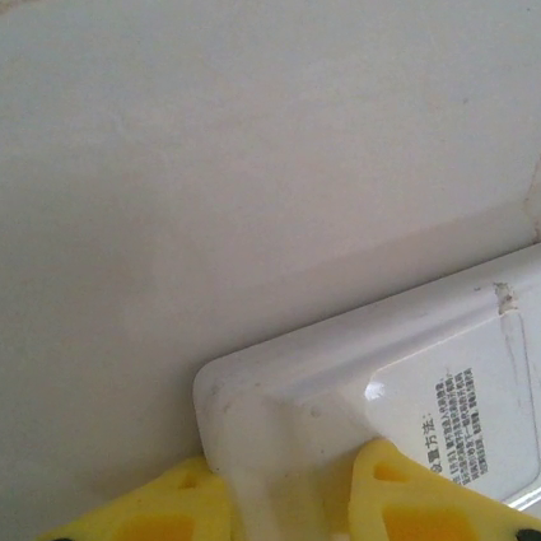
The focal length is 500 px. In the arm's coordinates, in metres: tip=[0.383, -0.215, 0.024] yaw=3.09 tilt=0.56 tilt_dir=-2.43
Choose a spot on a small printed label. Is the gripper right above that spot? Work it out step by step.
Small printed label: pixel (456, 393)
Where the gripper would land: (294, 480)
Error right in the picture ≈ 0.029 m
Error up in the picture ≈ 0.015 m
Picture right, in the arm's axes = (cos(yaw), sin(yaw)) = (cos(3.09), sin(3.09)) = (-0.999, 0.052)
Picture up, in the arm's axes = (-sin(yaw), cos(yaw)) = (-0.052, -0.999)
Move = error right × picture right + error up × picture up = 0.029 × (-0.999, 0.052) + 0.015 × (-0.052, -0.999) = (-0.030, -0.013) m
Target = tip + move = (0.383, -0.215) + (-0.030, -0.013) = (0.353, -0.228) m
Length of the move = √((-0.030)² + (-0.013)²) = 0.033 m
Lined up (within 0.02 m)? 0.033 ≥ 0.02, so no
